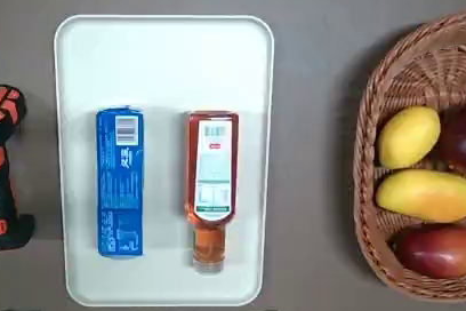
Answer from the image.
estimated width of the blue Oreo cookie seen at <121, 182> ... 5.2 centimetres
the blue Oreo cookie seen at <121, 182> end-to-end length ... 17.5 centimetres
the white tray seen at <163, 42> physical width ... 26.9 centimetres
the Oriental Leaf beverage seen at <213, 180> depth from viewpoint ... 51.3 centimetres
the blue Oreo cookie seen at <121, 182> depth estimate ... 51.7 centimetres
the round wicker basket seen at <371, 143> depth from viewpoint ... 50.7 centimetres
